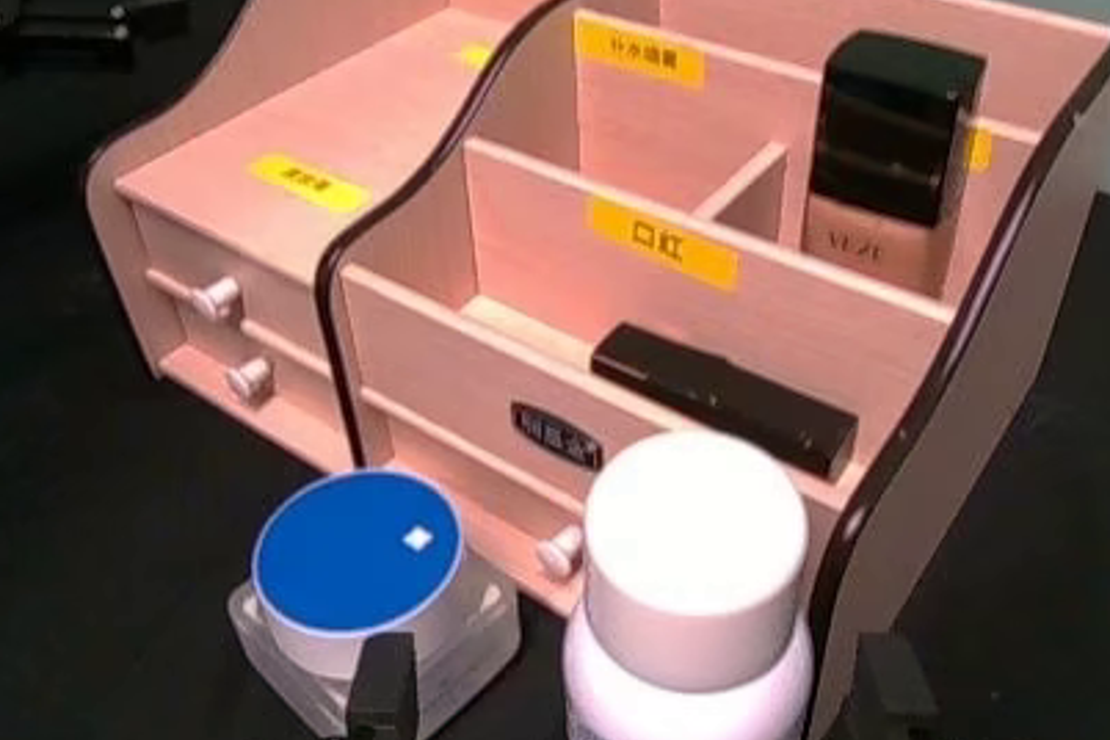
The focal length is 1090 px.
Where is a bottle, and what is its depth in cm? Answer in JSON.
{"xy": [688, 655], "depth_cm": 16.3}
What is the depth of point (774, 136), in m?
0.339
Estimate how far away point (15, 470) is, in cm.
37.7
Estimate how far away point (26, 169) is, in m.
0.536
